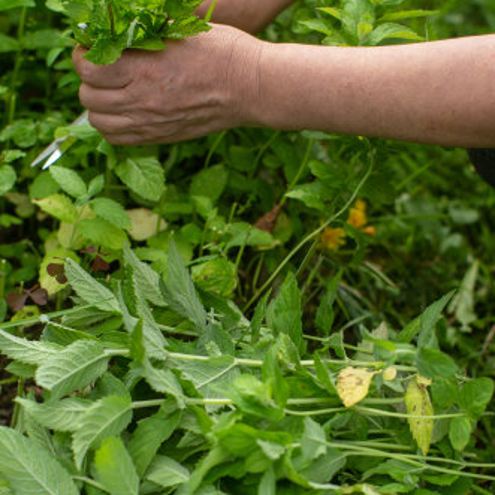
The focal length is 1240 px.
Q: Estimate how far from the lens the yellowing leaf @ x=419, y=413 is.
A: Depth: 85.3 cm.
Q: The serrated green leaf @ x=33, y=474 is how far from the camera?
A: Roughly 80.7 cm from the viewpoint.
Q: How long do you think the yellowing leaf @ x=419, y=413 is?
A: Best guess, 5.3 cm.
